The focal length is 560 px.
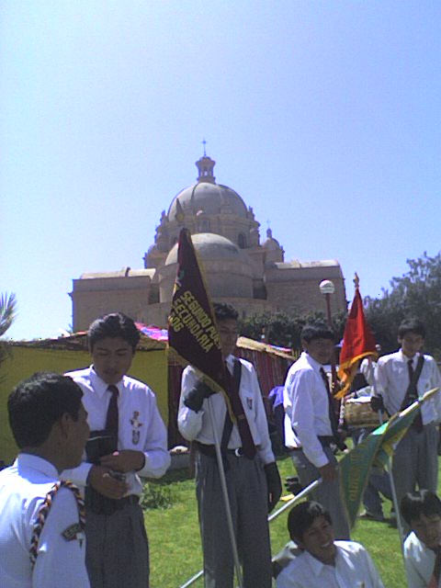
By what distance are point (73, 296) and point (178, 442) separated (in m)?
53.4

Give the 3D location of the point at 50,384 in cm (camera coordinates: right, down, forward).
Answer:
(-56, 30, 184)

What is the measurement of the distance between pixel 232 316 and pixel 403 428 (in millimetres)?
1723

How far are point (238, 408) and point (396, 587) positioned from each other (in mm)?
2104

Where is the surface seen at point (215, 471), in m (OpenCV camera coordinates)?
(-0.03, 1.12, 3.51)

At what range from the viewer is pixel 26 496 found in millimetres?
1567

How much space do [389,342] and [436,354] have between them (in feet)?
11.5

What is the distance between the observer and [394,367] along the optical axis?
17.6 ft

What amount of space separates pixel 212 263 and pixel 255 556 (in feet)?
157

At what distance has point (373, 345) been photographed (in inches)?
256

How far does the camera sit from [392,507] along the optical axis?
6629 mm

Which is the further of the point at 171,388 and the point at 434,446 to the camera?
the point at 171,388

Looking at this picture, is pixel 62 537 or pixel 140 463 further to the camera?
pixel 140 463

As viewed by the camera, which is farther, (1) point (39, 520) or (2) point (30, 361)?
(2) point (30, 361)

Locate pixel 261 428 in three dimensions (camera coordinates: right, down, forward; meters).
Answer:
(0.27, 0.89, 3.70)

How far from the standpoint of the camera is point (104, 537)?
8.95ft

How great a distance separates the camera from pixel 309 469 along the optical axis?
13.7ft

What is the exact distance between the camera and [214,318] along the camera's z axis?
3.64 meters

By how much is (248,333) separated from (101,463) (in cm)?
4105

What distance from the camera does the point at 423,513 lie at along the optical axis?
3.64 meters

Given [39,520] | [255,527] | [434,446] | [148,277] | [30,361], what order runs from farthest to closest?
[148,277], [30,361], [434,446], [255,527], [39,520]

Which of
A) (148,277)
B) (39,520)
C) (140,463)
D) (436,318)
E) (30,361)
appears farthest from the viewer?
(148,277)

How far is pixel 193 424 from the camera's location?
351 cm
